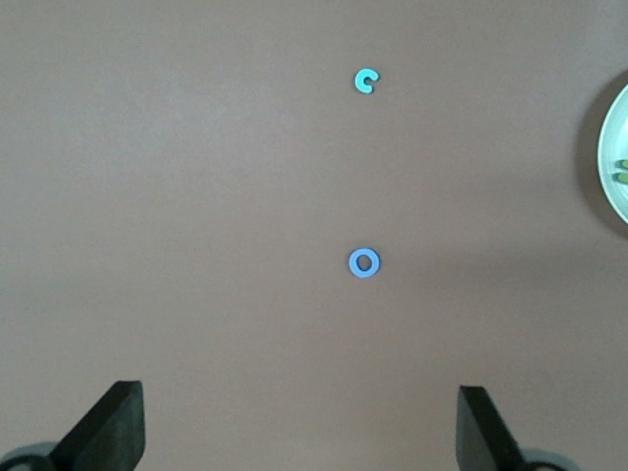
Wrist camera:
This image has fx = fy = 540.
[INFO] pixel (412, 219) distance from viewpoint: 58.1 centimetres.
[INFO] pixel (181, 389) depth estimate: 64.1 centimetres.
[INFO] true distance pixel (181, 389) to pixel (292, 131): 32.8 centimetres.
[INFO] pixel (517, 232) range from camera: 57.2 centimetres.
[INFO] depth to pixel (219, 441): 64.8 centimetres.
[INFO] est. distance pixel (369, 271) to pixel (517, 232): 16.6 centimetres.
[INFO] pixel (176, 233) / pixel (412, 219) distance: 26.4 centimetres.
